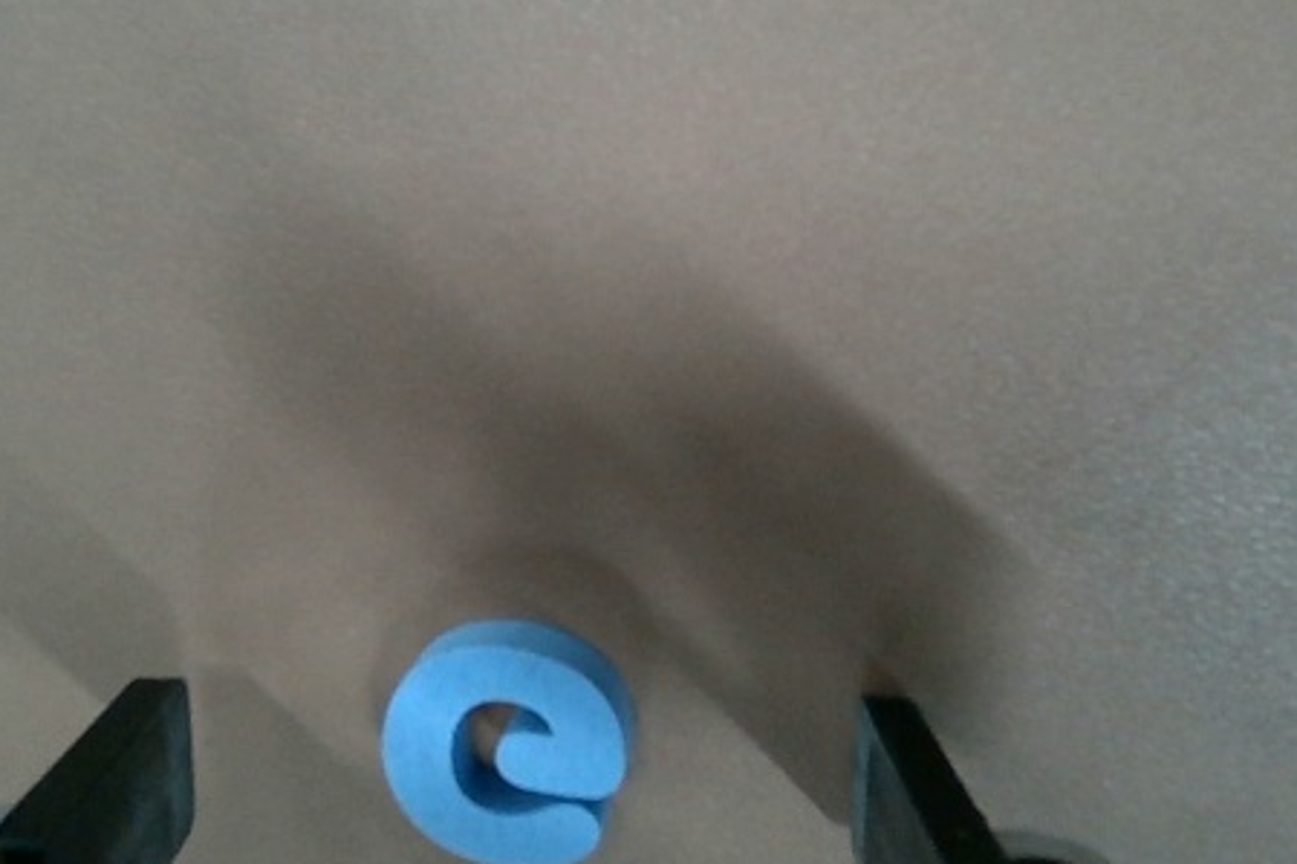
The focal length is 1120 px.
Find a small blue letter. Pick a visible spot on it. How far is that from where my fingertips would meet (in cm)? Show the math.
Where the fingertips would meet: at (522, 741), depth ~ 16.4 cm
Small blue letter: at (521, 813), depth ~ 14.5 cm
Ahead = object depth - fingertip depth = 14.5 - 16.4 = -1.9 cm
Right of the fingertips ~ 0.1 cm
Down from the fingertips ~ 0.2 cm
Total distance = sqrt(ahead**2 + right**2 + down**2) = sqrt((-1.9)**2 + 0.1**2 + 0.2**2) = 1.9 cm
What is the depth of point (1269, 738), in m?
0.14
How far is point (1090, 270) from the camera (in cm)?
12.8
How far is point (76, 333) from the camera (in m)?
0.15
